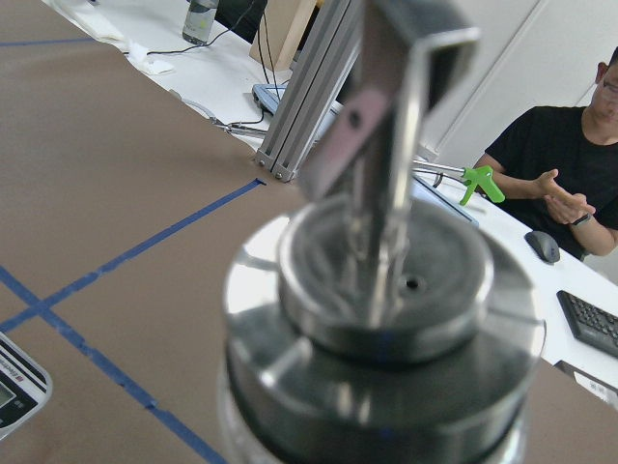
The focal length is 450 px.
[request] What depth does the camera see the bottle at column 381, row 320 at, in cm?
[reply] Roughly 10.1 cm.
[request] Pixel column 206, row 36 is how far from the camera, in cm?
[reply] Pixel column 206, row 36 sits about 121.6 cm away.
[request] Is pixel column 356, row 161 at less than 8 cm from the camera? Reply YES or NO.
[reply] NO
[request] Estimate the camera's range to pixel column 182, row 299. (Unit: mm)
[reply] The depth is 437 mm.
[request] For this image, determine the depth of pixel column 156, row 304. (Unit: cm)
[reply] Close to 42.0 cm.
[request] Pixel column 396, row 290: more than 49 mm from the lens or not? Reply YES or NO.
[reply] YES
